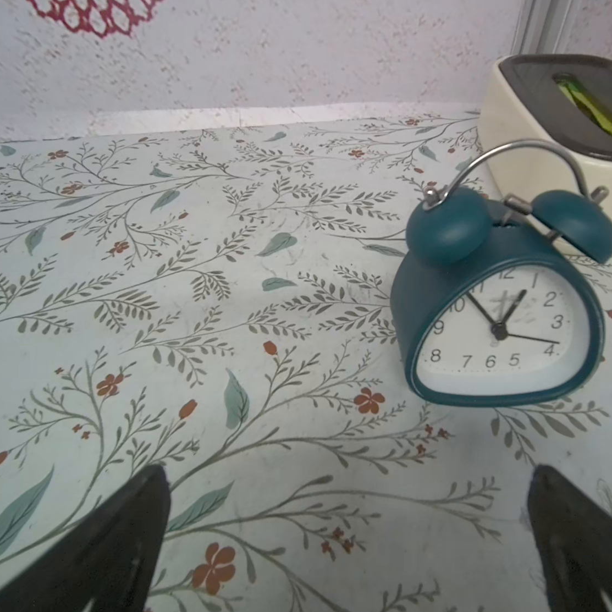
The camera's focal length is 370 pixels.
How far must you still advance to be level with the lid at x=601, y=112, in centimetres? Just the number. 24.0
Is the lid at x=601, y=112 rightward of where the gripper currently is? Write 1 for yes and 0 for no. 1
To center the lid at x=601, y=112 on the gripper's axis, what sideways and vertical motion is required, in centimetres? right by 18.8; up by 6.8
